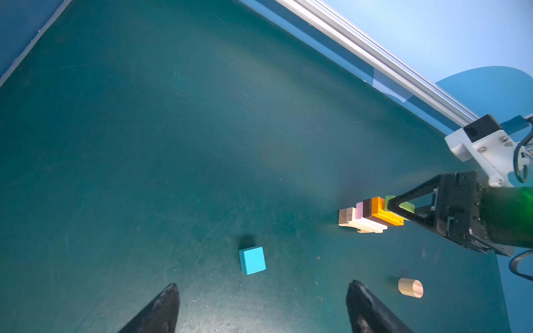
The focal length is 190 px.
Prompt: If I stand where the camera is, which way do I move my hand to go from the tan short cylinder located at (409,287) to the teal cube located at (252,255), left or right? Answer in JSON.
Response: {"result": "left"}

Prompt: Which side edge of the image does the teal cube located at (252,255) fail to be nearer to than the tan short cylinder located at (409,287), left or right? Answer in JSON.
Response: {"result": "right"}

